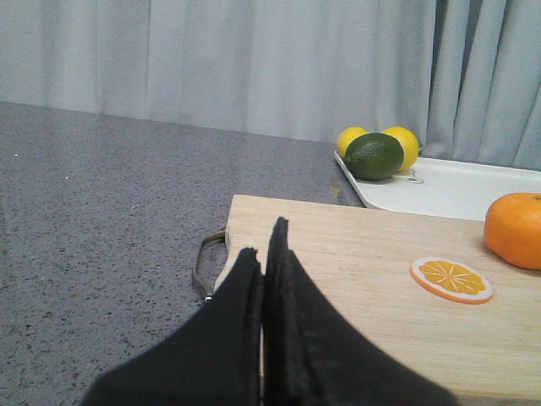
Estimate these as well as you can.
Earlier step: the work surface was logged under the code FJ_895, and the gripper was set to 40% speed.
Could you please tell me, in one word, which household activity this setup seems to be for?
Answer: Cooking
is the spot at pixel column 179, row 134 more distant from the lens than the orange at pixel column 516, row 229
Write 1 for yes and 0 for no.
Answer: 1
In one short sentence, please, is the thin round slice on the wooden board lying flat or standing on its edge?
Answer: The slice is lying flat on the board.
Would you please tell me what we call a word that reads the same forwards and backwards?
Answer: A palindrome
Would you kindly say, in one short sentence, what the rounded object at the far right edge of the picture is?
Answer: It appears to be a whole orange.
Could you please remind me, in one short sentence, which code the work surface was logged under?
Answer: The work surface was logged under the code FJ_895.
